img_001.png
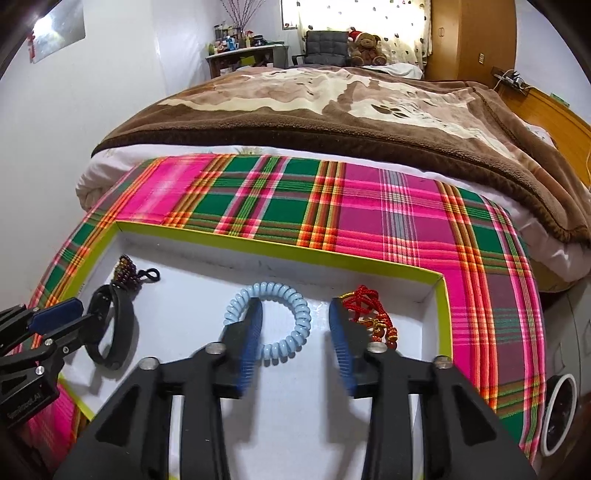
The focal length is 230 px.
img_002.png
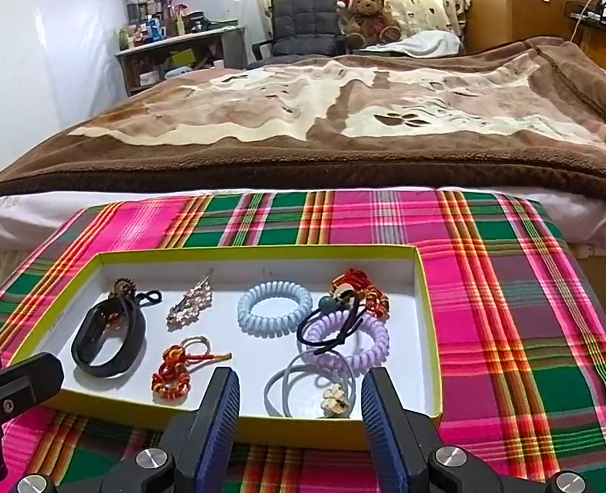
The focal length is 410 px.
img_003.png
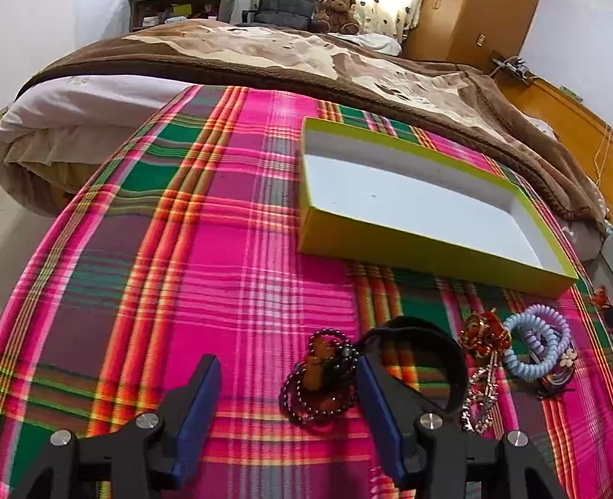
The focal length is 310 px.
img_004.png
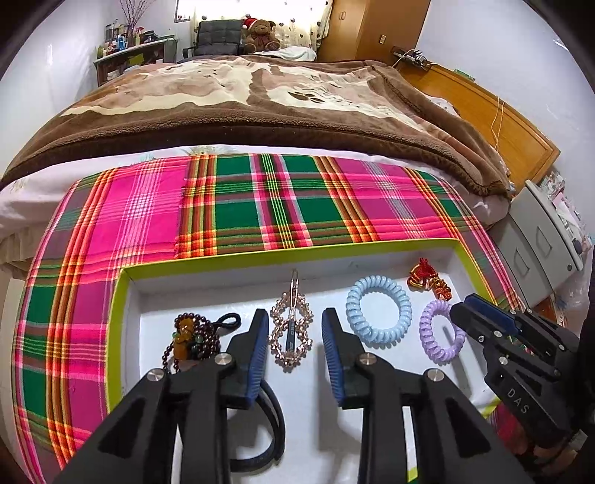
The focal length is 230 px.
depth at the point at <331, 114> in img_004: 19.6 inches
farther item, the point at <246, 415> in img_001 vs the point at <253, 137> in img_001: the point at <253, 137> in img_001
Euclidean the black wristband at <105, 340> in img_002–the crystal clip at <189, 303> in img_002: 2.9 inches
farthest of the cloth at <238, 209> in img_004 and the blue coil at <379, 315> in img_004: the cloth
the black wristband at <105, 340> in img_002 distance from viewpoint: 11.1 inches
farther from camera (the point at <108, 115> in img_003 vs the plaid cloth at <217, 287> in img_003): the point at <108, 115> in img_003
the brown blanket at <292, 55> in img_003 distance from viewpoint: 33.8 inches
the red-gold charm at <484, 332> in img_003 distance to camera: 6.6 inches
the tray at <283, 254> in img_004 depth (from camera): 5.4 inches
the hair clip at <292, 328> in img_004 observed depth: 5.3 inches
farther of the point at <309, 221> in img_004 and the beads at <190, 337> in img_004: the point at <309, 221> in img_004
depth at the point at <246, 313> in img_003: 5.9 inches
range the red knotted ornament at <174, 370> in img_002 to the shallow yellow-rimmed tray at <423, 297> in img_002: 6.5 inches
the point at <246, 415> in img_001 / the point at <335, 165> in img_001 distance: 9.8 inches
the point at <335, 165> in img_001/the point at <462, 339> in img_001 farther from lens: the point at <335, 165> in img_001
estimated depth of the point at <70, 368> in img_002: 10.2 inches
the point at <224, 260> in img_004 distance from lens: 5.1 inches
